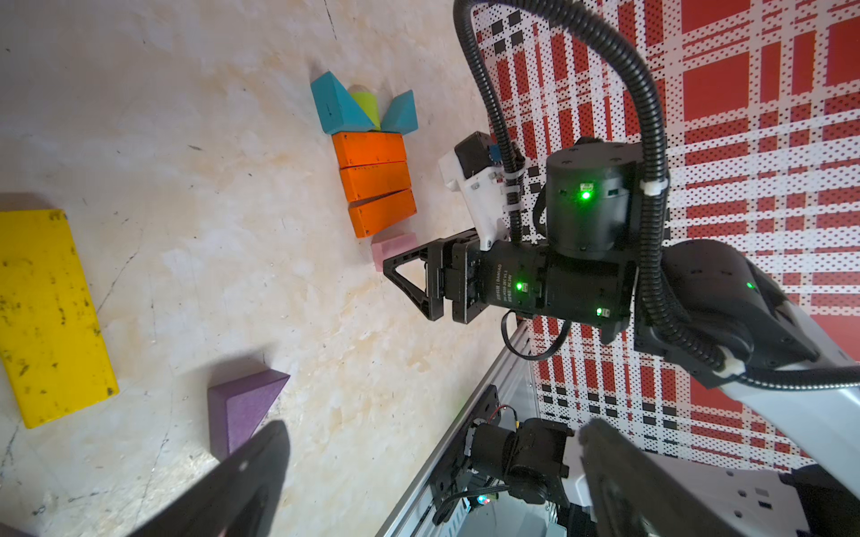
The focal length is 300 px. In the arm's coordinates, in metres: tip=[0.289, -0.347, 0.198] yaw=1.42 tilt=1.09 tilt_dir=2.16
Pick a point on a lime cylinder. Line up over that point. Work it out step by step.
Lime cylinder: pixel (365, 106)
Spot straight below the gripper: (209, 378)
Error right in the picture ≈ 0.095 m
Error up in the picture ≈ 0.229 m
Picture right, in the arm's axes = (cos(yaw), sin(yaw)) = (cos(1.42), sin(1.42)) = (0.150, 0.989)
Picture up, in the arm's axes = (-sin(yaw), cos(yaw)) = (-0.989, 0.150)
Move = error right × picture right + error up × picture up = 0.095 × (0.150, 0.989) + 0.229 × (-0.989, 0.150) = (-0.212, 0.128) m
New position = tip + move = (0.289, -0.347) + (-0.212, 0.128) = (0.077, -0.219) m
Distance to move = √((-0.212)² + 0.128²) = 0.248 m
Lined up before the move (within 0.02 m)? 0.248 ≥ 0.02, so no
